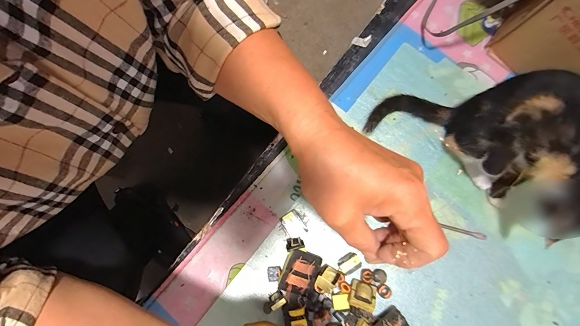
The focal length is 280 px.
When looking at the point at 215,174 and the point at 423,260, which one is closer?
the point at 423,260

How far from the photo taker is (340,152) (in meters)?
0.190

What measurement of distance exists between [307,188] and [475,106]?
1.125ft

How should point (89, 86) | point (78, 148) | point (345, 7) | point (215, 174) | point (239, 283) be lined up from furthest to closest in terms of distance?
point (345, 7) > point (215, 174) > point (239, 283) > point (78, 148) > point (89, 86)

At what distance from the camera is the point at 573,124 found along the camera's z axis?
29.9cm

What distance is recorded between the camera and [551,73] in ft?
1.088

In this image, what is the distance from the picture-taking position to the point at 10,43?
0.569ft

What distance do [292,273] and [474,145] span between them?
0.315m

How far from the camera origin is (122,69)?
0.797 ft

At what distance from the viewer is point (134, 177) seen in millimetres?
732

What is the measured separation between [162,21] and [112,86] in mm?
71

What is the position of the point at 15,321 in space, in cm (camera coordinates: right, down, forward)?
(-20.7, 12.0, 21.4)

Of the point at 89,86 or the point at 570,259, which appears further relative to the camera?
the point at 570,259

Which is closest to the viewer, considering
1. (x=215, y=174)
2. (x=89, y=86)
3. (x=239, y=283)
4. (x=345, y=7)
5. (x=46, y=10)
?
(x=46, y=10)

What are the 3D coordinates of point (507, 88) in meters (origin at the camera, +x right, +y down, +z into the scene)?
(0.279, -0.096, 0.365)

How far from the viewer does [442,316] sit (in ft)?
1.375

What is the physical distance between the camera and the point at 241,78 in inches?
9.11

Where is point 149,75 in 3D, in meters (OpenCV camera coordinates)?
(-0.135, -0.084, 0.273)

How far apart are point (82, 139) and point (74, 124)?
2.8 centimetres

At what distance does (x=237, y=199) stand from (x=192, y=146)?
377mm

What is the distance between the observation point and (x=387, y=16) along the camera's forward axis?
1.748ft

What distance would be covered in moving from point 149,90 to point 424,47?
0.463 metres

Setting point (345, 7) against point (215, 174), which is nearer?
point (215, 174)
